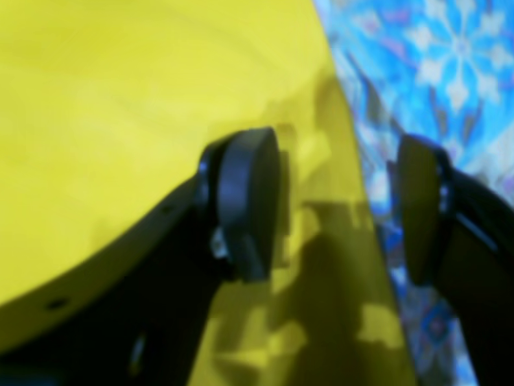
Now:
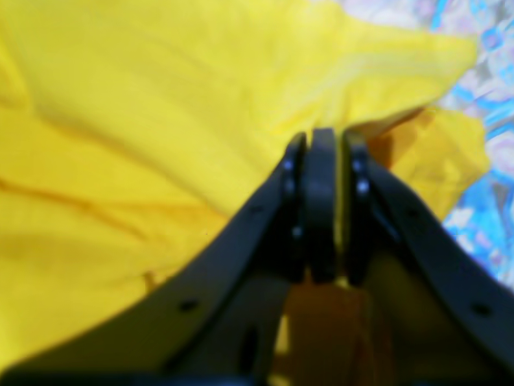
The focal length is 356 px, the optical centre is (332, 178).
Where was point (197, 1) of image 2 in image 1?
out of view
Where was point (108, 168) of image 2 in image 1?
out of view
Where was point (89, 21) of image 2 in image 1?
out of view
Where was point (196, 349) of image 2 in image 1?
on the gripper
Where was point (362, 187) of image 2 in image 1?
on the gripper
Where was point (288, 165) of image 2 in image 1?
on the gripper
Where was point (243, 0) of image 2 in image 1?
out of view
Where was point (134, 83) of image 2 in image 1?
out of view
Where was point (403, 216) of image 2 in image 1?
on the gripper
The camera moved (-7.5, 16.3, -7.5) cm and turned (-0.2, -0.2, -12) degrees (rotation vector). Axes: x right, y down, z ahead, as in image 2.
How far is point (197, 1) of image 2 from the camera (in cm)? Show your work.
Same point in image 1: out of view, so can't triangulate
Depth by eye ≈ 16.1 cm
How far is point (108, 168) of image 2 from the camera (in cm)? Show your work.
Same point in image 1: out of view, so can't triangulate
Depth by eye ≈ 15.0 cm
